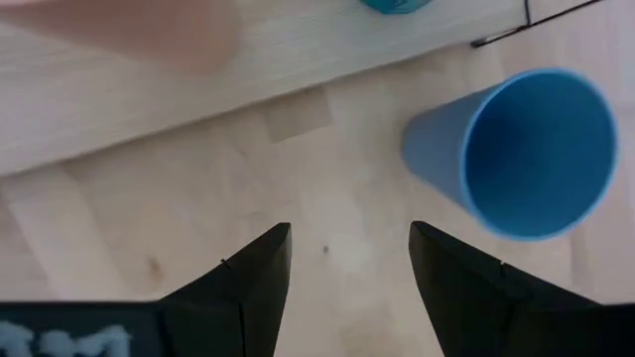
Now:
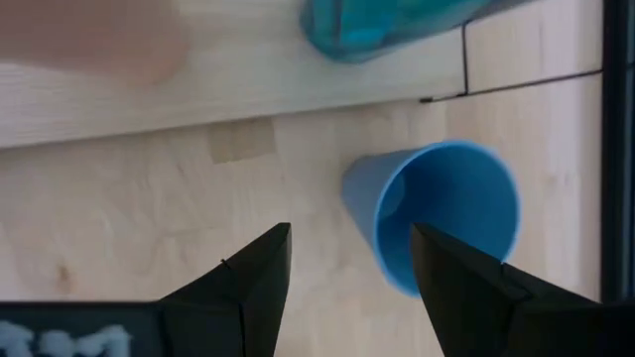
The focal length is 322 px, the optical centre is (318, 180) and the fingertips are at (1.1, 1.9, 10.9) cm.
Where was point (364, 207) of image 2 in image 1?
[439, 159]
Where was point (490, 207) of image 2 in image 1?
[579, 139]
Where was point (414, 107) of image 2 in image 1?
[467, 53]
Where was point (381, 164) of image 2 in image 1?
[450, 111]
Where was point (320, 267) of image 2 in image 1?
[390, 230]
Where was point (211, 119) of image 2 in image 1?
[265, 96]
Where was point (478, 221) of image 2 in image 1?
[566, 157]
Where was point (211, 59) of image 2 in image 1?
[262, 34]
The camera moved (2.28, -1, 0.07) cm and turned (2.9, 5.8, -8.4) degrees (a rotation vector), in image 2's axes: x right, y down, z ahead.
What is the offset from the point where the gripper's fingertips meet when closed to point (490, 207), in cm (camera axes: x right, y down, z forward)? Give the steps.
Same point in image 1: (579, 139)
Lens distortion: small
With the camera's turn undone = (579, 139) rotated by (-2.9, -5.8, 8.4) degrees = (530, 191)
Parallax in x = 530 - 490 = 40 px
Pixels from centre = 530 - 318 = 212 px
Depth = (focal length · move right - pixels from centre · move ahead) / parallax = (322 · 2.28 - 212 · 0.07) / 40 = (734.16 - 14.84) / 40 = 719.32 / 40 = 18.0 cm
Right of the camera = (x - centre x) · depth / focal length = (490 - 318) · 18.0 / 322 = 9.6 cm
Down from the camera = (y - centre y) · depth / focal length = (207 - 180) · 18.0 / 322 = 1.5 cm
From the fingertips = (right, down, depth) - fingertips = (9.6, 1.5, 18.0) - (1.1, 1.9, 10.9) = (8.5, -0.4, 7.1) cm
Would closing now pinch that exact spot? no
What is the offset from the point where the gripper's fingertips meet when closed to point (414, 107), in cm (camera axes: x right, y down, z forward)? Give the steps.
Same point in image 1: (467, 53)
Lens distortion: small
With the camera's turn undone = (467, 53) rotated by (-2.9, -5.8, 8.4) degrees = (442, 96)
Parallax in x = 442 - 414 = 28 px
Pixels from centre = 442 - 318 = 124 px
Depth = (focal length · move right - pixels from centre · move ahead) / parallax = (322 · 2.28 - 124 · 0.07) / 28 = (734.16 - 8.68) / 28 = 725.48 / 28 = 25.9 cm
Right of the camera = (x - centre x) · depth / focal length = (414 - 318) · 25.9 / 322 = 7.7 cm
Down from the camera = (y - centre y) · depth / focal length = (107 - 180) · 25.9 / 322 = -5.9 cm
From the fingertips = (right, down, depth) - fingertips = (7.7, -5.9, 25.9) - (1.1, 1.9, 10.9) = (6.6, -7.8, 15.0) cm
Would closing now pinch that exact spot? no
